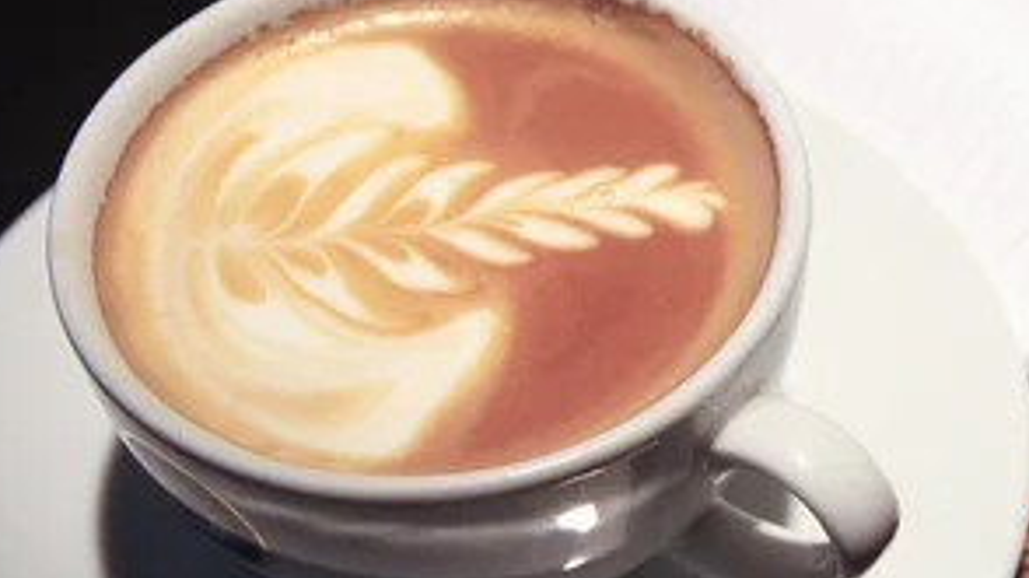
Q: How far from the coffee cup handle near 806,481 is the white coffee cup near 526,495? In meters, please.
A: I'd say 0.035 m.
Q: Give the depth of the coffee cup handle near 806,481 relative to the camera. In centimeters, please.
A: The camera is 34.3 cm from the coffee cup handle near 806,481.
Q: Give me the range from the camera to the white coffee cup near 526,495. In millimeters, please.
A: Around 336 mm.
